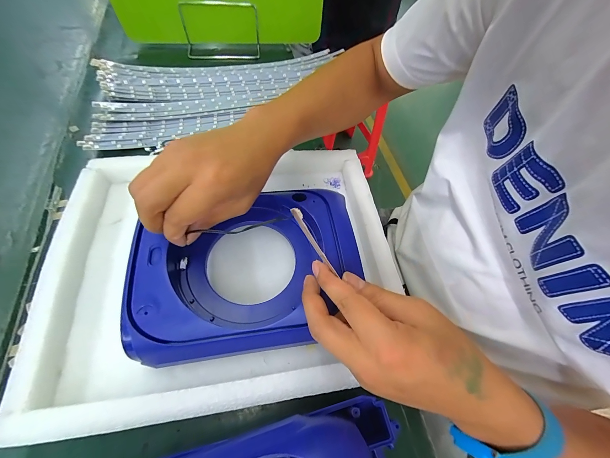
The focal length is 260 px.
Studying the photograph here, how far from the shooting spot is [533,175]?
0.753 feet

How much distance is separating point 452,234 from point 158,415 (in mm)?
373

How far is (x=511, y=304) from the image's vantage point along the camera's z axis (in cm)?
29.7

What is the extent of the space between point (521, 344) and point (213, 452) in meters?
0.333

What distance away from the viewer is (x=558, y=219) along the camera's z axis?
0.704 ft

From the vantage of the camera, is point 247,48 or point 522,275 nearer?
point 522,275

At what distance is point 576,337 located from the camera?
225 mm

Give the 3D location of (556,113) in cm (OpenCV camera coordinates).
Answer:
(19.9, -9.1, 20.3)

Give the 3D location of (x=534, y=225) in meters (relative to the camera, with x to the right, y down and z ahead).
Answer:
(0.217, -0.003, 0.243)

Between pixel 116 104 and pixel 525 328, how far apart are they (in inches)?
26.09

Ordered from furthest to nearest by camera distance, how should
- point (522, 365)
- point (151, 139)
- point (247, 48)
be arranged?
point (247, 48) → point (151, 139) → point (522, 365)

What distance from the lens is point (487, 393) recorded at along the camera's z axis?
0.174 m

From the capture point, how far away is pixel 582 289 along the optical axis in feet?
0.675

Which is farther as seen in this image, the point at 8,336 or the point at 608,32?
the point at 8,336

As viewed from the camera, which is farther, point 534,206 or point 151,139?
point 151,139

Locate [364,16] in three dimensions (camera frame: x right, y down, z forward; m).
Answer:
(0.182, -0.650, 0.788)

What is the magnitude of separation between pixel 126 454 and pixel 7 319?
19.5 centimetres

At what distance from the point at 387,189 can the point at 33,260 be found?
58.66 inches

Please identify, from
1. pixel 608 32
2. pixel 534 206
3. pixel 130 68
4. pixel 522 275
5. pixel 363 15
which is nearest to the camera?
pixel 608 32

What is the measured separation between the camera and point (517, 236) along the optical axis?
0.263 metres

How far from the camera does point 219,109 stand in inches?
18.01

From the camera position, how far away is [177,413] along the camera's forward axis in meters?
0.208

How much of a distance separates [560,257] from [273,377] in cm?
26.2
